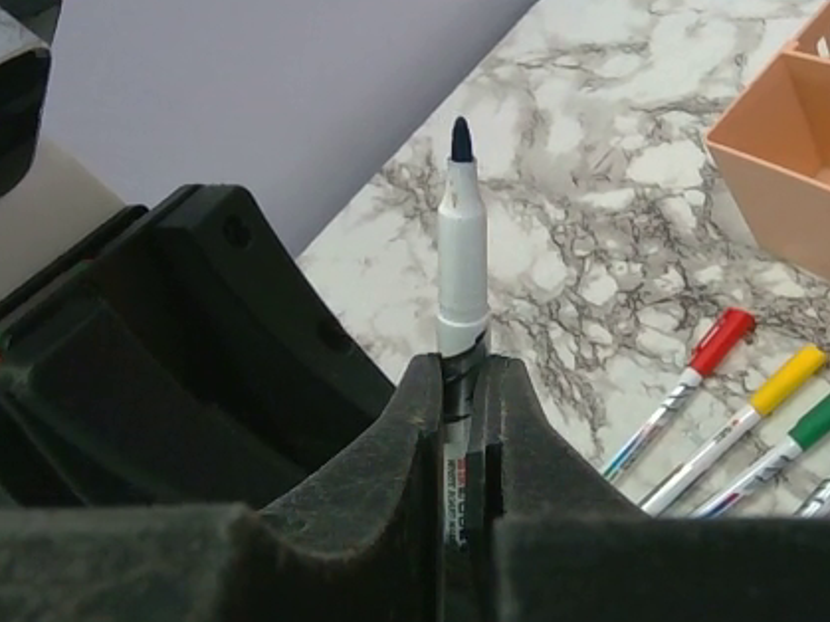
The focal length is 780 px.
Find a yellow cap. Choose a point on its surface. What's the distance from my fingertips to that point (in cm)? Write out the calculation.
Where the fingertips would meet: at (469, 371), depth: about 14.9 cm
Yellow cap: at (807, 361), depth: about 36.8 cm
Ahead = object depth - fingertip depth = 36.8 - 14.9 = 21.9 cm
Right of the fingertips: about 15.0 cm
Down from the fingertips: about 2.3 cm
Total distance = sqrt(ahead^2 + right^2 + down^2) = sqrt(21.9^2 + 15.0^2 + 2.3^2) = 26.6 cm
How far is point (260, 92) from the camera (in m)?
0.644
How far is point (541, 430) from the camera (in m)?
0.103
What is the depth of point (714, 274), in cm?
43.9
